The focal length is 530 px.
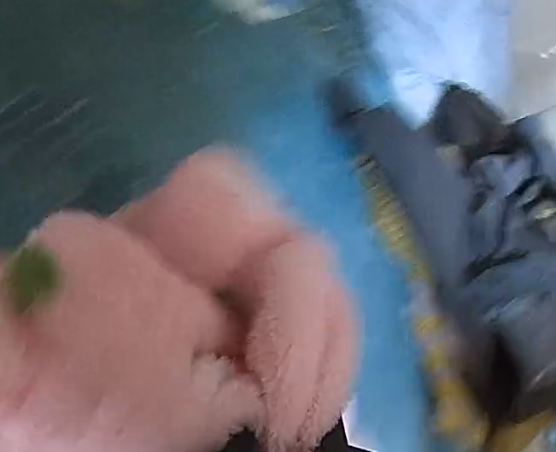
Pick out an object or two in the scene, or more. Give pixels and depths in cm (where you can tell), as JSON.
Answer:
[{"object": "slate-blue crumpled garment", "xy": [520, 251], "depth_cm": 37.9}, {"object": "fluffy pale pink garment", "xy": [144, 319]}]

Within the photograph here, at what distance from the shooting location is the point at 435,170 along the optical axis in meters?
0.424

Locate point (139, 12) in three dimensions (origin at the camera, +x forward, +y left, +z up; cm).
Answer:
(30.4, 8.6, 13.5)

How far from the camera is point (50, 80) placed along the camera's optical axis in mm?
222

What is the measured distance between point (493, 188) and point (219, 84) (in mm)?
264

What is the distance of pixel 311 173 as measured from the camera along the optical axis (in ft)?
1.312

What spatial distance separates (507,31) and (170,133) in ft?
2.408

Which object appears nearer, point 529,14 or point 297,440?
point 297,440

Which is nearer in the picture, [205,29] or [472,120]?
[205,29]

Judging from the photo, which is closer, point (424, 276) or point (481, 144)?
point (424, 276)

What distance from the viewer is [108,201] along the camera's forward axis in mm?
224

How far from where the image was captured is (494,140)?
548 mm

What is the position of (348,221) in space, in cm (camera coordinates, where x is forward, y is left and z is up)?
(41.7, -5.6, 0.4)

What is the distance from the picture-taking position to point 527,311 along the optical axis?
347mm

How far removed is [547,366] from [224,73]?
31.2 cm

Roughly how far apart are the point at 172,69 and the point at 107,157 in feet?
0.327

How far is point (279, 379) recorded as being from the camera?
0.106 meters

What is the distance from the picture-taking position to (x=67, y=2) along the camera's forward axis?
252 millimetres
